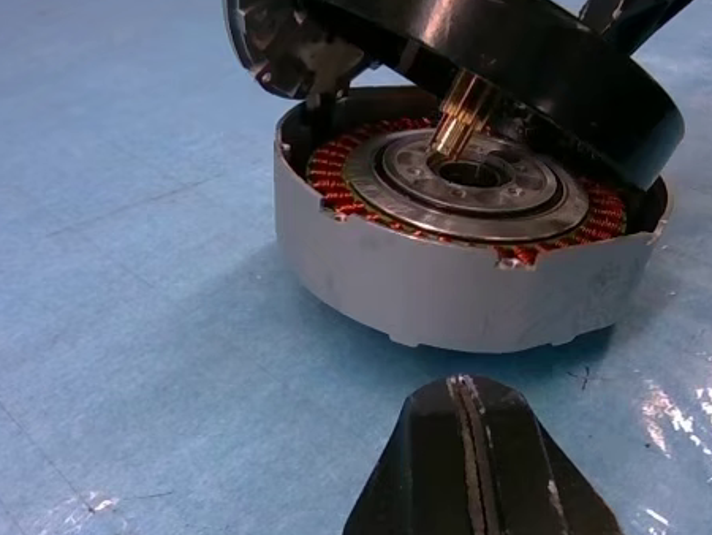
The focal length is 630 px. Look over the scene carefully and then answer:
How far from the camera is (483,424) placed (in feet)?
0.25

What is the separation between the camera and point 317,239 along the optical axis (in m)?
0.13

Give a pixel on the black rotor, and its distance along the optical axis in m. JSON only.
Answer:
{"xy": [483, 45], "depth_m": 0.106}

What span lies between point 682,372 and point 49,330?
0.15 meters

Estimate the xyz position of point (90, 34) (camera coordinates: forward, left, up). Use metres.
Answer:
(0.342, 0.138, 0.122)

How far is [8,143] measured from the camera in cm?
25.6

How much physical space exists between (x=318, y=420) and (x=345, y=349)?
0.87 inches

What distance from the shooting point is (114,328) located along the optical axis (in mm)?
160

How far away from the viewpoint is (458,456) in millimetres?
72

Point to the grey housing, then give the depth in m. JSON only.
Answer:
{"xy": [456, 268], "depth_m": 0.118}

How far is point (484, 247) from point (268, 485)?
0.06 meters

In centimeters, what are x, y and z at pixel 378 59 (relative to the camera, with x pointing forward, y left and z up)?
(16.0, -0.6, 5.2)

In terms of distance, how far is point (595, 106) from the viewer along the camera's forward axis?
0.11 metres

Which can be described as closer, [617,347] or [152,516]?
[152,516]

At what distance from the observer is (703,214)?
0.612ft

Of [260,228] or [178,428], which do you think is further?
[260,228]

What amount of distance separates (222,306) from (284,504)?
2.50 inches

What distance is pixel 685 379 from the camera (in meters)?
0.13

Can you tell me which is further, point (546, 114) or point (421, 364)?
point (421, 364)
